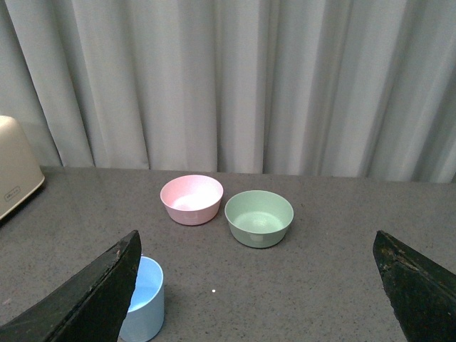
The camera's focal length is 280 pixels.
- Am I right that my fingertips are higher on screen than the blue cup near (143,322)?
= yes
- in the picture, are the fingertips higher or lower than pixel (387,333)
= higher
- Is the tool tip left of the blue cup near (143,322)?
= no
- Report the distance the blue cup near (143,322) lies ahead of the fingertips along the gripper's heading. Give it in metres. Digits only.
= 0.113
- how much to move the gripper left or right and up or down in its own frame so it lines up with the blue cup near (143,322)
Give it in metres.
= left 0.103 and down 0.231
